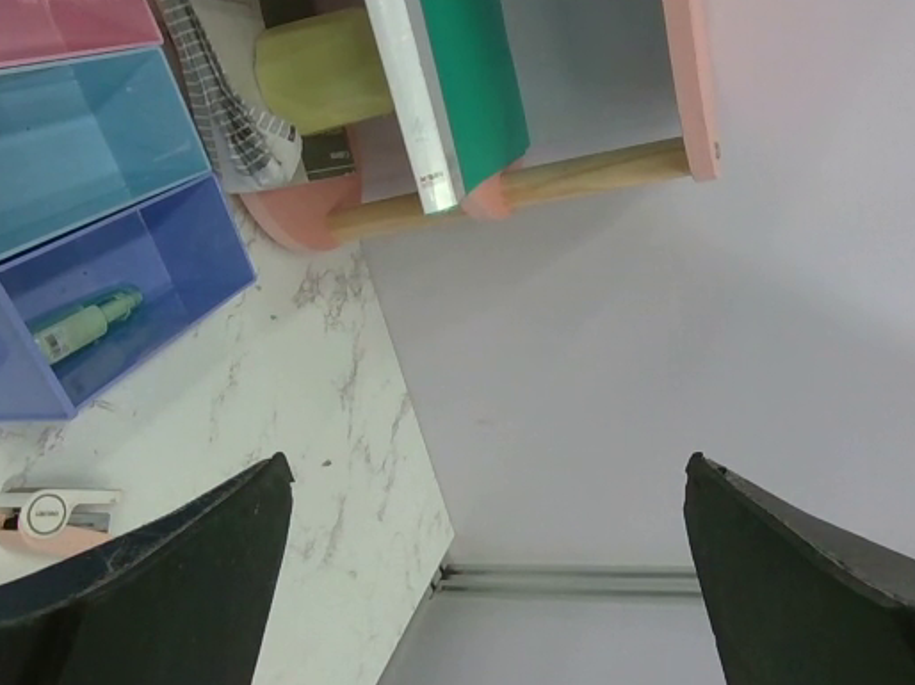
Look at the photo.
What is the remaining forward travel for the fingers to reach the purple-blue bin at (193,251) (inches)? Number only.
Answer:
11.0
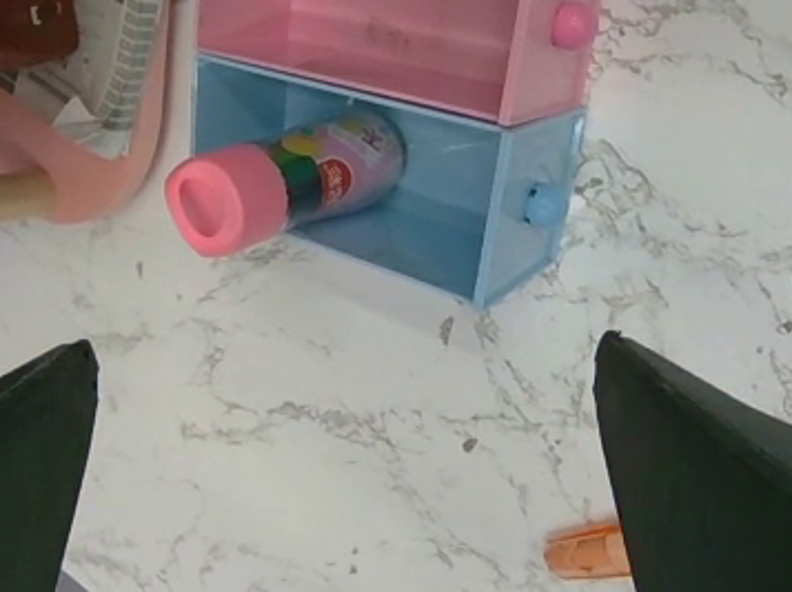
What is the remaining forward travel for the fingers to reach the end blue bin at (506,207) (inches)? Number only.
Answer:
5.8
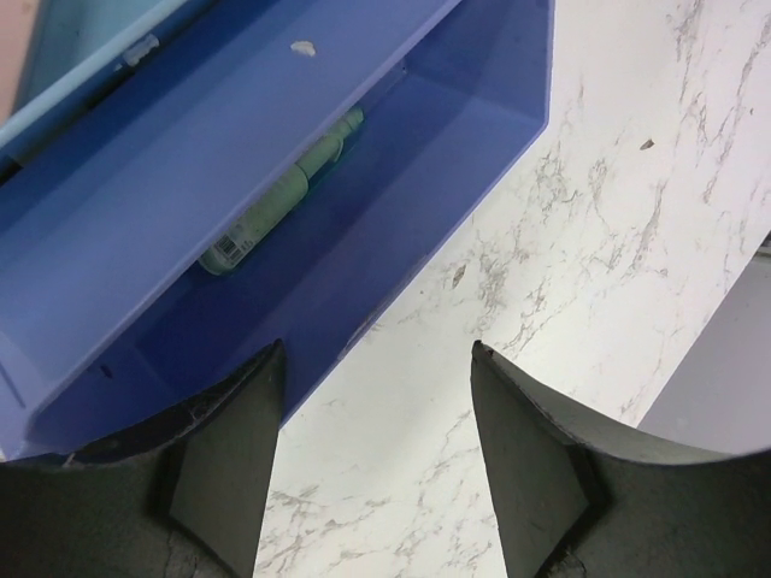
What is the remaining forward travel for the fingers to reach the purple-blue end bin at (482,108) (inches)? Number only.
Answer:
3.5
